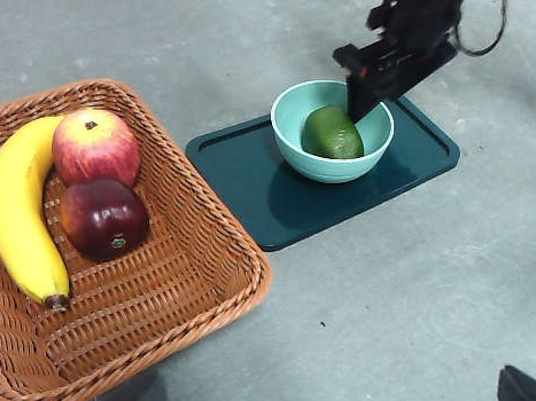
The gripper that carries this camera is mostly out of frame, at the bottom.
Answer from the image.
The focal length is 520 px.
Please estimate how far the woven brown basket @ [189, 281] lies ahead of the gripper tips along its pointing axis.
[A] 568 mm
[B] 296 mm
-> B
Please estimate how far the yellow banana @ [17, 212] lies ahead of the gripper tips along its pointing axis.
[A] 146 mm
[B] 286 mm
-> B
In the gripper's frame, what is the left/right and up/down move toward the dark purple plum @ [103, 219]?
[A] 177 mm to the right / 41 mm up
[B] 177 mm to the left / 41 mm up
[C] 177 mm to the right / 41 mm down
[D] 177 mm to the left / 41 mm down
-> D
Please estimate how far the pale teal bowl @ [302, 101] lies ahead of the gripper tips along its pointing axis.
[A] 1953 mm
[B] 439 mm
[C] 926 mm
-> B
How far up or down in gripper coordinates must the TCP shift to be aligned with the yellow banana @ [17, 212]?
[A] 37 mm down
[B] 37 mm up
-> A
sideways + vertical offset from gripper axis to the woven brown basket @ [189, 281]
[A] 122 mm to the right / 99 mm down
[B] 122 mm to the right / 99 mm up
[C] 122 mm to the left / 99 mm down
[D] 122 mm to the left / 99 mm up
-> C
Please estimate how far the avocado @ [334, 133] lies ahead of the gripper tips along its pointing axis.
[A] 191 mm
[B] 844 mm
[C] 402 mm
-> C
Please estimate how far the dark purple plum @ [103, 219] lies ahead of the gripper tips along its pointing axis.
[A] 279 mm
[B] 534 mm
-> A
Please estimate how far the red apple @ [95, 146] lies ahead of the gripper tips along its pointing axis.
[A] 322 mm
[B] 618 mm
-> A
